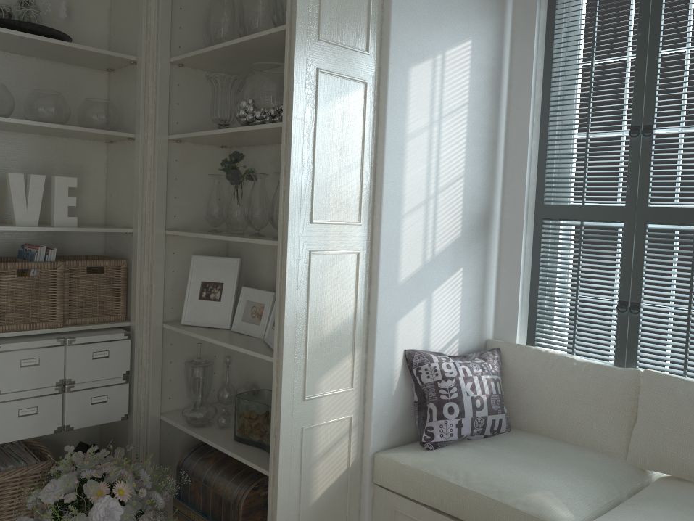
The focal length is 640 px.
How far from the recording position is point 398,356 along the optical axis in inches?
97.6

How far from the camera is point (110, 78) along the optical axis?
118 inches

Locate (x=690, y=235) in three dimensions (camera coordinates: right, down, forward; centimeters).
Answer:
(124, -9, 231)

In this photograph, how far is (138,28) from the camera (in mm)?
2734

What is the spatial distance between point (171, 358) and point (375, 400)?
1.02m

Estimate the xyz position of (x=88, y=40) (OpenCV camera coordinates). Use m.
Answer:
(-1.17, -1.00, 2.93)

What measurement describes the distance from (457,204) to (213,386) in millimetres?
1423

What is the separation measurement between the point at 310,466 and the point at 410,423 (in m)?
0.50

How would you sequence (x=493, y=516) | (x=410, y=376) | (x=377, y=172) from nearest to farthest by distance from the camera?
(x=493, y=516) → (x=377, y=172) → (x=410, y=376)

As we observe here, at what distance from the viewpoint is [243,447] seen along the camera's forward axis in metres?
2.51

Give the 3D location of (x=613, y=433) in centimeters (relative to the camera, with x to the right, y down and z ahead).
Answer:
(99, 64, 239)

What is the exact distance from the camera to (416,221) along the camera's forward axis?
249cm

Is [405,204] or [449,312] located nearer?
[405,204]

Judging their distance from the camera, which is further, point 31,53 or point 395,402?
point 31,53

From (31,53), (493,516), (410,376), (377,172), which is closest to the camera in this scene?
(493,516)

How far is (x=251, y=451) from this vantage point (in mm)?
2465

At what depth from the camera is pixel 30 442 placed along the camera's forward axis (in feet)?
9.24

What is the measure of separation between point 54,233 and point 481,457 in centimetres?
206

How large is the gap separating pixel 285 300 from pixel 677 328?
144cm

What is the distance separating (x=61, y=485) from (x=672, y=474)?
6.85ft

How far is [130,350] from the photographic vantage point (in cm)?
275

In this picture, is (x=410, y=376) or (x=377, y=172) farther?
(x=410, y=376)

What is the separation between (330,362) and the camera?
2283mm
